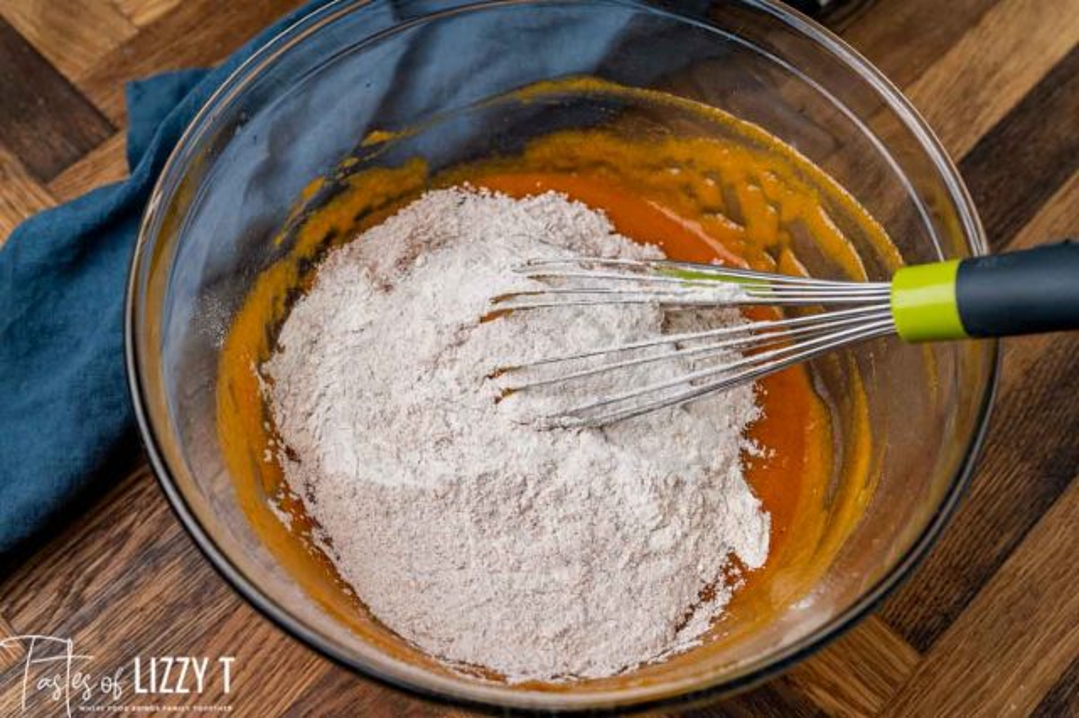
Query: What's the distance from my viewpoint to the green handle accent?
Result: Around 50.0 centimeters.
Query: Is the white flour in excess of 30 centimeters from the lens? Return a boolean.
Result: True
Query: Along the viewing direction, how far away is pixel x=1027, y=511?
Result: Around 62.6 centimeters.
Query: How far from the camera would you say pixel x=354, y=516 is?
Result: Around 57.2 centimeters.
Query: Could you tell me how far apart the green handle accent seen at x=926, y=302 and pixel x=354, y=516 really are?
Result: Around 20.8 centimeters.
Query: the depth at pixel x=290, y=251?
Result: Around 62.1 centimeters.
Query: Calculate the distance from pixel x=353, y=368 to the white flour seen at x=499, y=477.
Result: Around 6.8 centimeters.
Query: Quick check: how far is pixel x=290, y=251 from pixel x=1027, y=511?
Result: Around 29.6 centimeters.
